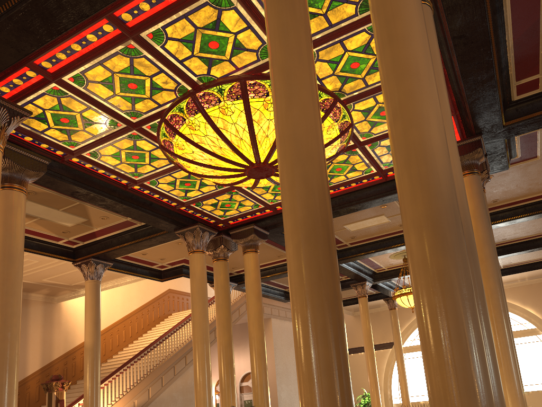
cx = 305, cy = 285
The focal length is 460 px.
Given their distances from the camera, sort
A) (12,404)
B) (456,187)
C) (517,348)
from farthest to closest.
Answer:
(517,348), (12,404), (456,187)

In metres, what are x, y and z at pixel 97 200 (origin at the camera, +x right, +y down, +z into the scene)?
(-3.71, -1.49, 8.07)

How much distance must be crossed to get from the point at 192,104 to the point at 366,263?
1022 cm

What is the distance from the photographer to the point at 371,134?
7480 mm

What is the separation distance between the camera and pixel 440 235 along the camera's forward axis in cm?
265

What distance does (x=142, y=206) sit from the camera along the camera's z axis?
8.71 m

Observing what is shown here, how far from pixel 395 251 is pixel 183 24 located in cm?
944

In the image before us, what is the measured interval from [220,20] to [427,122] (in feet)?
10.7

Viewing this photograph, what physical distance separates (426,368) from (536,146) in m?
7.58

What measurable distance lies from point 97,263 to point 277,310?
11.4m

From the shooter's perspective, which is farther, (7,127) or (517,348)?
(517,348)

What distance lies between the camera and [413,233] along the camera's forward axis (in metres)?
2.73

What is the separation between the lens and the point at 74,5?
4.20 metres

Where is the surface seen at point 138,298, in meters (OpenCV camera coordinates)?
(-7.01, 0.52, 19.18)

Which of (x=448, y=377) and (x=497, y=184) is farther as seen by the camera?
(x=497, y=184)

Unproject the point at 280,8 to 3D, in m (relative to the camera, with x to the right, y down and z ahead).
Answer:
(-0.23, -2.07, 3.44)

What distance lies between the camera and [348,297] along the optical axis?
2103cm

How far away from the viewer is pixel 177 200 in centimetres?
903

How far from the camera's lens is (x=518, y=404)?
6.59m

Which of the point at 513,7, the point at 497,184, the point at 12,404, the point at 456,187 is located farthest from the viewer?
the point at 497,184

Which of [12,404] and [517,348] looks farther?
[517,348]

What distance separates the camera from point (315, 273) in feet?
9.76

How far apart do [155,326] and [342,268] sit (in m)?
9.41
